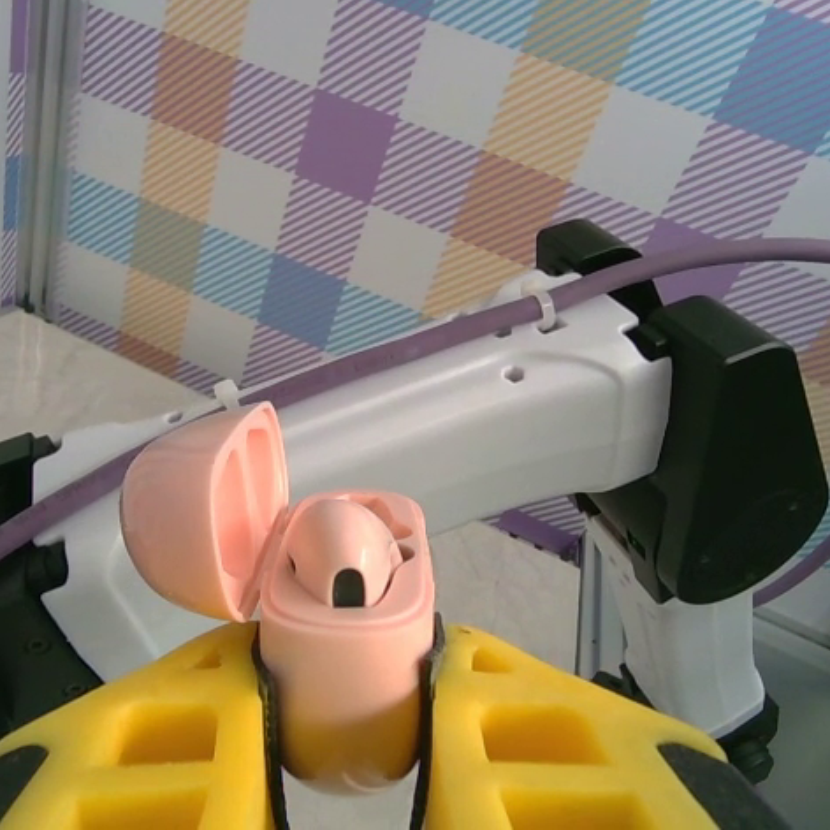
grip width for the earbud (centimetres) ... 1.4
depth at the pink case (centimetres) ... 8.8
the lid distance from viewpoint (centimetres) ... 8.8
